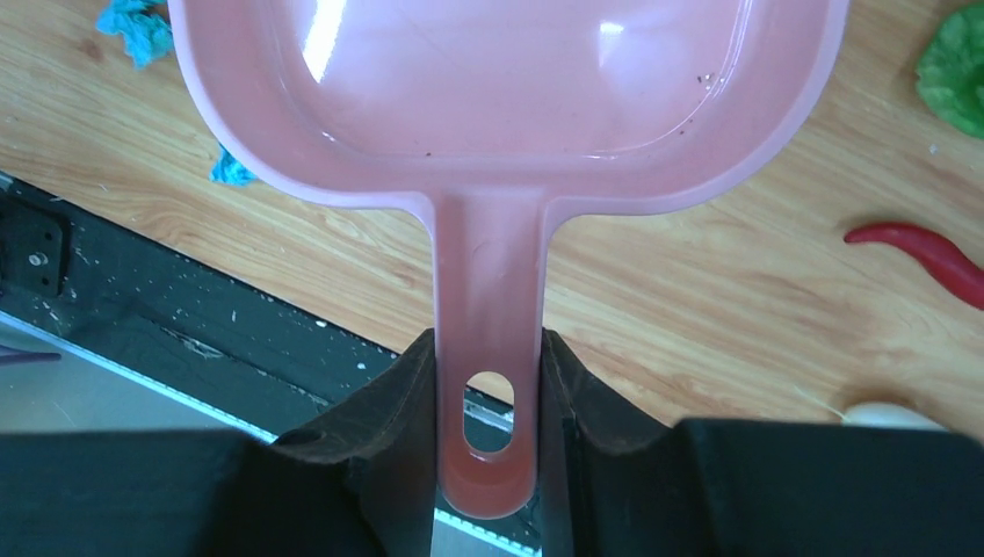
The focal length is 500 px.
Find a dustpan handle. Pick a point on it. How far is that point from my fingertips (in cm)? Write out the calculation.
Where the fingertips would meet: at (467, 336), depth ≈ 14.9 cm
Dustpan handle: at (490, 234), depth ≈ 11.5 cm
Forward = object depth - fingertip depth = 11.5 - 14.9 = -3.4 cm
Right of the fingertips ≈ 0.7 cm
Down from the fingertips ≈ -2.7 cm
Distance = √(forward² + right² + down²) = √((-3.4)² + 0.7² + (-2.7)²) = 4.4 cm
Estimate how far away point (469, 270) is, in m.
0.117
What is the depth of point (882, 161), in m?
0.283
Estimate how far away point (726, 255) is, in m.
0.314
